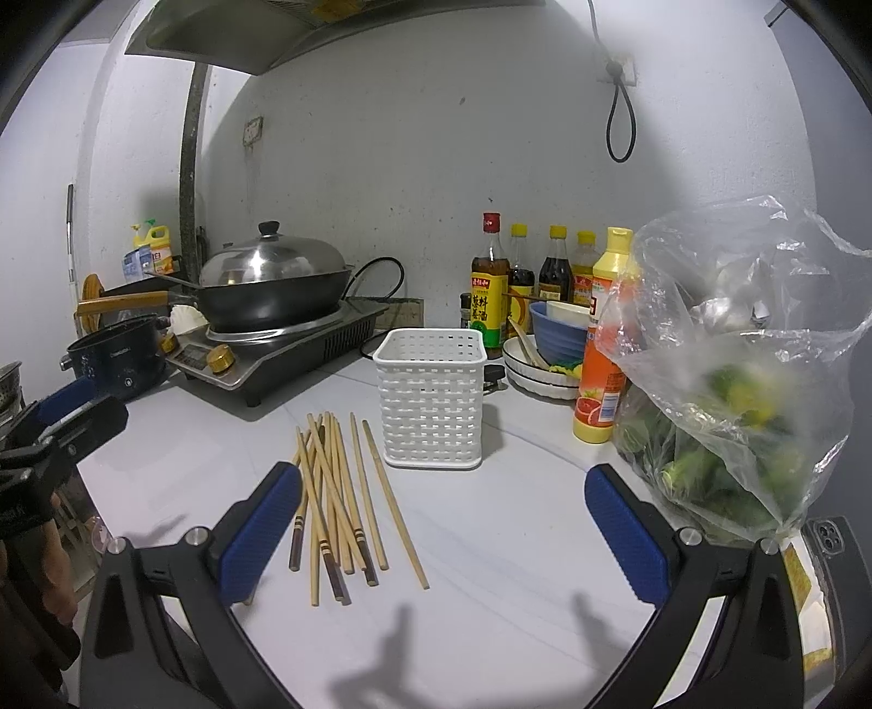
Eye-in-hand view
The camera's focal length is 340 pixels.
What's the span of the basket along its longest direction, in cm? Don't use digits.
Sixteen centimetres.

Is the basket more than 7.3 centimetres wide, edge to edge?
Yes.

distance from camera to the basket, in cm? Don't use digits.
Thirty centimetres.

